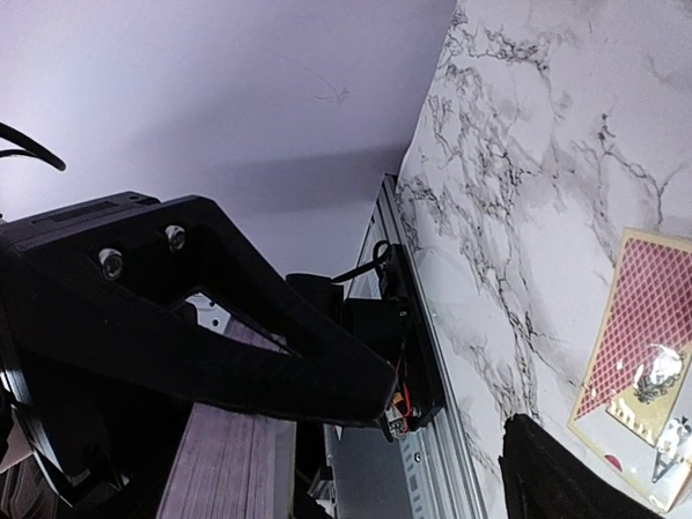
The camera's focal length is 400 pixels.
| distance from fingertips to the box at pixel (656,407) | 4.1in |
